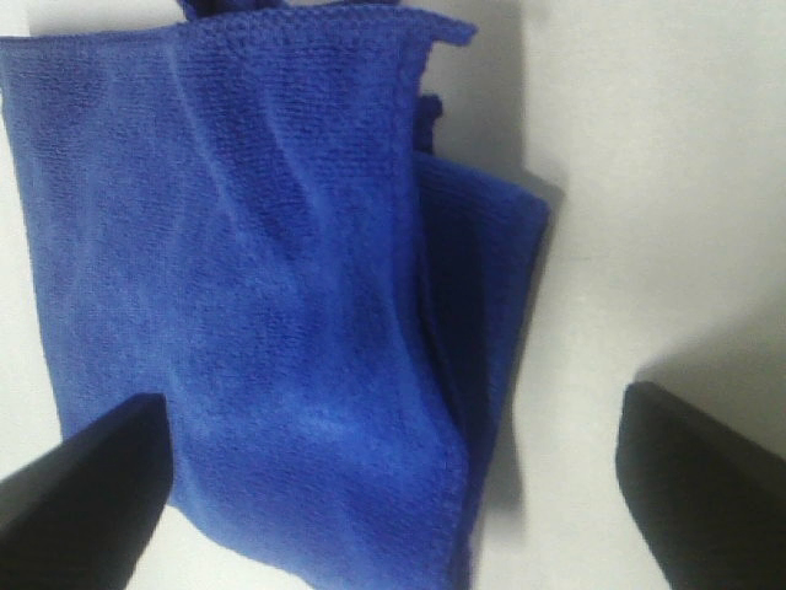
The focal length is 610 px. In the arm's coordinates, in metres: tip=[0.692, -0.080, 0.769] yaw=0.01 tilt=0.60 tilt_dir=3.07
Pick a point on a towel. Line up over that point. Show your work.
Towel: pixel (270, 283)
Spot straight below the gripper: (419, 412)
Offset right in the image ≈ -0.039 m
Offset up in the image ≈ 0.021 m
Image right, in the arm's axes = (cos(yaw), sin(yaw)) = (cos(0.01), sin(0.01)) = (1.000, 0.010)
Image up, in the arm's axes = (-sin(yaw), cos(yaw)) = (-0.010, 1.000)
Move = offset right * image right + offset up * image up = -0.039 * (1.000, 0.010) + 0.021 * (-0.010, 1.000) = (-0.039, 0.021) m
Goal = tip + move = (0.692, -0.080) + (-0.039, 0.021) = (0.653, -0.059) m
Length of the move = sqrt((-0.039)^2 + 0.021^2) = 0.044 m
Lined up before moving (within 0.02 m)? 0.044 >= 0.02, so no
